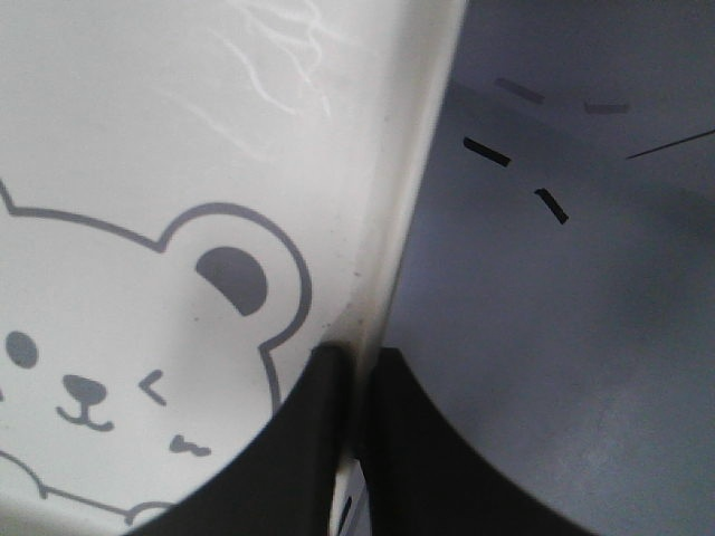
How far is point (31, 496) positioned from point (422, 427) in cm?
12.9

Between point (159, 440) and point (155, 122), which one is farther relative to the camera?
point (159, 440)

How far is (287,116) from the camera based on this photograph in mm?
115

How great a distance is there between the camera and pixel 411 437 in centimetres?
8.2

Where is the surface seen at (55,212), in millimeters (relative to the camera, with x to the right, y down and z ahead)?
(-68, -8, 127)

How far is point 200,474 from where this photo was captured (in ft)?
0.471

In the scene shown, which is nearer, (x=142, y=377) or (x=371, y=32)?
(x=371, y=32)

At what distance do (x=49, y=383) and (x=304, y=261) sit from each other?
0.248 feet

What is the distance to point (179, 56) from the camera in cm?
11.4

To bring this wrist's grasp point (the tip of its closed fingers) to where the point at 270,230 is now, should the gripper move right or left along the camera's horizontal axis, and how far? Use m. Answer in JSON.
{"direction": "left", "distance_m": 0.018}

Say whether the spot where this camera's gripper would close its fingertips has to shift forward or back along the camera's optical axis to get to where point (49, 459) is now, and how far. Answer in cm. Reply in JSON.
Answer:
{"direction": "forward", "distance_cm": 3.0}

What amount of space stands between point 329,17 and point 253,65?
18 millimetres

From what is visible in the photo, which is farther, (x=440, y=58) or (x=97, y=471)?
(x=97, y=471)

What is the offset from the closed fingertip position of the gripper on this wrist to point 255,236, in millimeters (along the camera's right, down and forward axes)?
(-22, -33, 2)

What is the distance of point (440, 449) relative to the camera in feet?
0.257

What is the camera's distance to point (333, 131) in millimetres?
115

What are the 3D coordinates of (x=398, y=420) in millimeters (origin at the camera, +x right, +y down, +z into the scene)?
(7, 27, 86)

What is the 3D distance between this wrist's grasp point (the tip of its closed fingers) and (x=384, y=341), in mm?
300

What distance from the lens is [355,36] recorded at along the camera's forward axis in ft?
0.356

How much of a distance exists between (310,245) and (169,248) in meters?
0.032

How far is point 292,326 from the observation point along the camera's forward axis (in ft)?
0.418

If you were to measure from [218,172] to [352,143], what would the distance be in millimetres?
30

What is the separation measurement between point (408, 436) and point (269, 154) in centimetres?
6.4

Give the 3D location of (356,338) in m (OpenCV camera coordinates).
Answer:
(0.000, 0.021, 0.126)

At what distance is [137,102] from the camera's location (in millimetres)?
118
